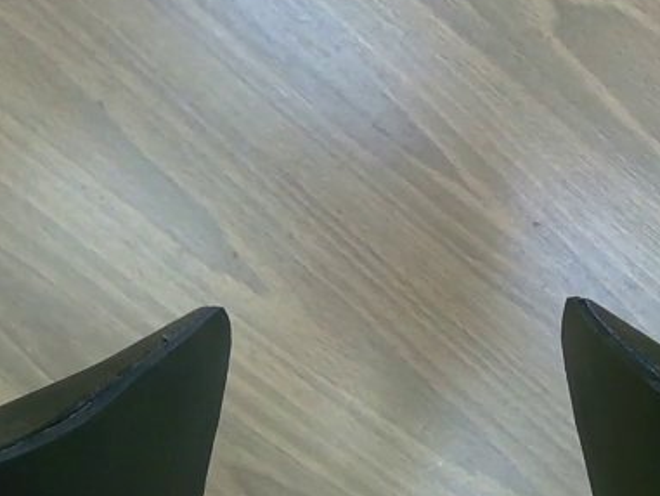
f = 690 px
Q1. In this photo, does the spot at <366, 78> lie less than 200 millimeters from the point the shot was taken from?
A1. Nope.

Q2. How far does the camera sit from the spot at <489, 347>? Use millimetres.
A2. Looks like 255 millimeters.

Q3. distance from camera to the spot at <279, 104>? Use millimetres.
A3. Roughly 255 millimeters.

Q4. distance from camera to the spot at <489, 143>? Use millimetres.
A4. Close to 244 millimeters.

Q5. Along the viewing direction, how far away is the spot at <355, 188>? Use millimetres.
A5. 254 millimeters or so.

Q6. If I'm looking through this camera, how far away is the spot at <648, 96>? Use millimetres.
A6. It's roughly 233 millimeters from the lens.

